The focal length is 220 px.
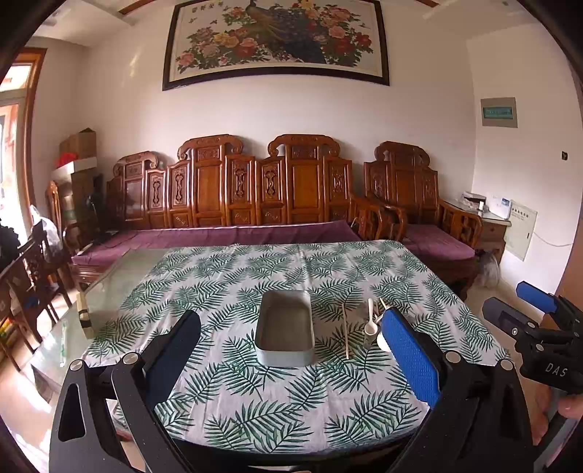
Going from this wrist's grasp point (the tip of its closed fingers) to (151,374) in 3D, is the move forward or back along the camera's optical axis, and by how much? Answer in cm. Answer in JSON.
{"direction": "back", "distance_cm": 6.8}

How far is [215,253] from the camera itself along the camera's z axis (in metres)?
0.908

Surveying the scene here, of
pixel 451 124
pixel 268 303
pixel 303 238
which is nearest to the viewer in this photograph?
pixel 268 303

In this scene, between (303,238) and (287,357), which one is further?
(303,238)

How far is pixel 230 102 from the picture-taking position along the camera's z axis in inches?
53.91

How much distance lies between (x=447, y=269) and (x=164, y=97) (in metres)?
2.400

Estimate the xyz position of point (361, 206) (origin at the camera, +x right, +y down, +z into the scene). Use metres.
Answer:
(0.440, -0.260, 1.348)

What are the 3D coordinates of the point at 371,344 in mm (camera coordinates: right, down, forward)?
(187, 224, 465)

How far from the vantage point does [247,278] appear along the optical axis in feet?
2.408

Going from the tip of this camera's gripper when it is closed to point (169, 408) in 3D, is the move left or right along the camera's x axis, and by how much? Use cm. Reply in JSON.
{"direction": "left", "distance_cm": 22.8}

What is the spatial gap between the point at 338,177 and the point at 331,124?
1.352 ft

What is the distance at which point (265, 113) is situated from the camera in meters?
1.422

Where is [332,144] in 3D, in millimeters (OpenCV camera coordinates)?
(301, -749, 1487)

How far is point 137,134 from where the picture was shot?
137.8 cm

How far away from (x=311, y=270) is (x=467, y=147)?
2.061 metres

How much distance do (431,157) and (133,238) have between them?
2.484 metres

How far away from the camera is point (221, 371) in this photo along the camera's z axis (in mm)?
397

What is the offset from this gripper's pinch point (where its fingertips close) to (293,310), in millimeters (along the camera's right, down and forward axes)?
(6, 134, 455)

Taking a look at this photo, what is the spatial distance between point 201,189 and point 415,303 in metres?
1.526

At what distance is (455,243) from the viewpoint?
1.214 metres

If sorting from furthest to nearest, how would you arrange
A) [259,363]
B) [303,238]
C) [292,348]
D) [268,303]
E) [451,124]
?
[451,124], [303,238], [268,303], [292,348], [259,363]

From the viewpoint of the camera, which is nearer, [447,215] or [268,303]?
[268,303]

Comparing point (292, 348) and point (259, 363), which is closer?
point (259, 363)

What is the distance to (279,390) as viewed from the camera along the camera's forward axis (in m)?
0.363

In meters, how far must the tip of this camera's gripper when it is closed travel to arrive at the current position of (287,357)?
0.326

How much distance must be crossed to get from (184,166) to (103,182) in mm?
947

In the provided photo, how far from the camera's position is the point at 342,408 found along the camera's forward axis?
12.66 inches
